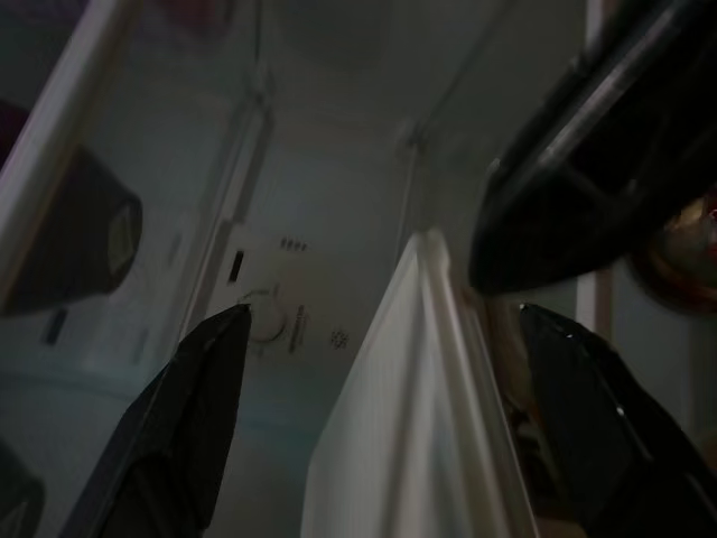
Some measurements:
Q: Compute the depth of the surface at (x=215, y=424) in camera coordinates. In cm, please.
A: 8.1 centimeters
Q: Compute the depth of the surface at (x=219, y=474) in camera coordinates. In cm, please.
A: 8.1 centimeters
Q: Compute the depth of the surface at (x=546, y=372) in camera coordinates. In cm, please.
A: 9.4 centimeters
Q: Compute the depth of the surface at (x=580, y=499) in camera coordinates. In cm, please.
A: 7.7 centimeters
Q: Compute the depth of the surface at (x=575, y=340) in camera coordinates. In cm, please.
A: 8.6 centimeters
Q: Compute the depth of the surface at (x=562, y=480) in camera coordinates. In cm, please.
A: 8.2 centimeters
